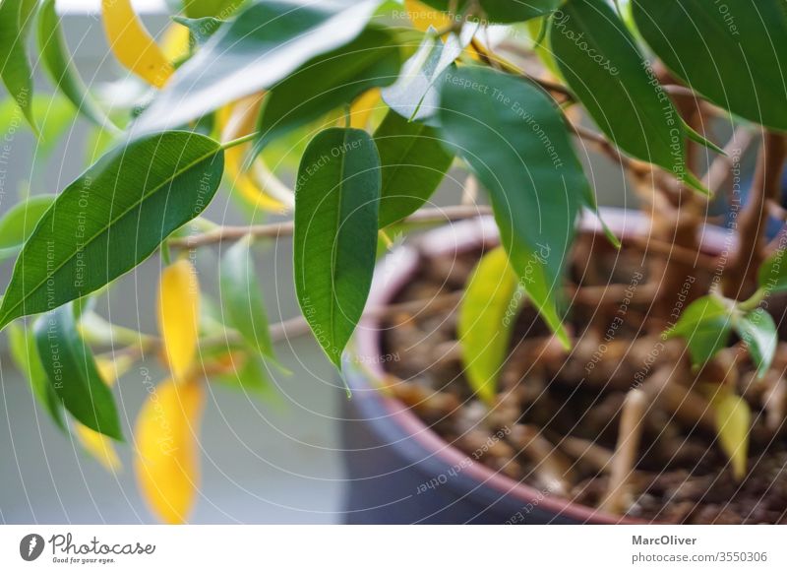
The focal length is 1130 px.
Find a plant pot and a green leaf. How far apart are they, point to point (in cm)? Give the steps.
Plant pot: pixel (412, 448), depth ≈ 36.9 cm
Green leaf: pixel (519, 173), depth ≈ 27.7 cm
Offset in the image plane ≈ 8.4 cm
Depth offset = 36.9 - 27.7 = 9.2 cm
Straight-line distance = √(offset in the image plane² + depth offset²) = √(8.4² + 9.2²) = 12.5 cm
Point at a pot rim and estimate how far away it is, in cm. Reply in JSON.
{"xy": [462, 243], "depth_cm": 47.1}
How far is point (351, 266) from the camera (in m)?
0.291
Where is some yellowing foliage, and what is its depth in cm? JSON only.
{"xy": [169, 448], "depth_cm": 37.3}
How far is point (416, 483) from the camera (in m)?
0.366
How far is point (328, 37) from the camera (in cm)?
28.0
